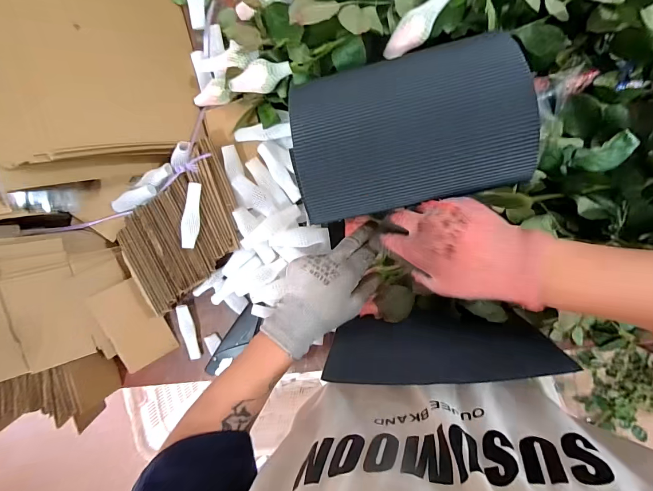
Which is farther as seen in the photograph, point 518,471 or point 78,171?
point 78,171

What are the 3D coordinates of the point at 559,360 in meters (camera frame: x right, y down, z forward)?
(0.194, 0.095, 0.278)

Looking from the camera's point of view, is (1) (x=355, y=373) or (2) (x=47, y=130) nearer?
(1) (x=355, y=373)

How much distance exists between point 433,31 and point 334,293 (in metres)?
0.312

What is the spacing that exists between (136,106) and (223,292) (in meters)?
0.310

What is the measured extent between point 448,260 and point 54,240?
559 mm

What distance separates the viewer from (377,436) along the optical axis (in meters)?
0.273

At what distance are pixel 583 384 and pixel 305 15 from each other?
1.596m

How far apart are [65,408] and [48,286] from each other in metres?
0.219

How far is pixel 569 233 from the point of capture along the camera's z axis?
15.18 inches

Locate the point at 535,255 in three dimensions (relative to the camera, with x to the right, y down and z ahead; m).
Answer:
(0.153, 0.007, 0.245)

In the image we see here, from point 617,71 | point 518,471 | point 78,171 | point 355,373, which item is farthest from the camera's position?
point 78,171

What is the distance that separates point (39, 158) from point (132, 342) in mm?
299

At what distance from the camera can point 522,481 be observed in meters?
0.208

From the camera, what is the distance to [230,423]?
0.347 m

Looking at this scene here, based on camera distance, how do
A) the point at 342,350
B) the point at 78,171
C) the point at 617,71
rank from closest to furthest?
the point at 342,350
the point at 617,71
the point at 78,171

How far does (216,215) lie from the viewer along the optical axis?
48.5 cm

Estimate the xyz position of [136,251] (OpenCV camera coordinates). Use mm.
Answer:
(-279, 9, 493)

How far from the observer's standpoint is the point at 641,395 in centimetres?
126.0

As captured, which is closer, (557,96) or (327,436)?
(327,436)

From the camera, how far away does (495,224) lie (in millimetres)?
272

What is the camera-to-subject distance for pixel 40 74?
427mm

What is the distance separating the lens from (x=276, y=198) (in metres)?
0.485
